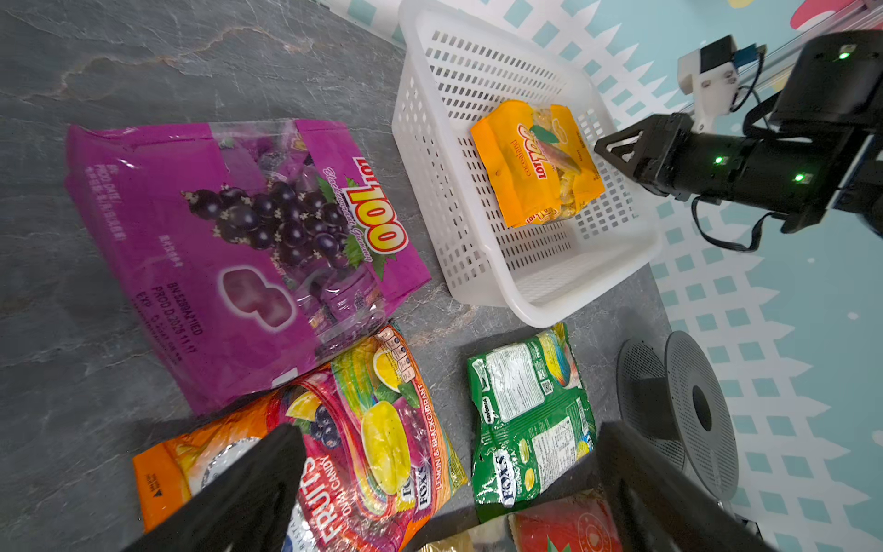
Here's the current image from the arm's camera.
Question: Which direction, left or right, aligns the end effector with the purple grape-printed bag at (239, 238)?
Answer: left

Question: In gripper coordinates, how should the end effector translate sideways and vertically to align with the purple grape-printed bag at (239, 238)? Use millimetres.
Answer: 110 millimetres left; 27 millimetres up

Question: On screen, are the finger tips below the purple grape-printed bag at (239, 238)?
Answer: yes

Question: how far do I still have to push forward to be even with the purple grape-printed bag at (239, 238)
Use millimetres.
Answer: about 91 millimetres

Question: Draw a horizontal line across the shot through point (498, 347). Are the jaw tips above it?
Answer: no

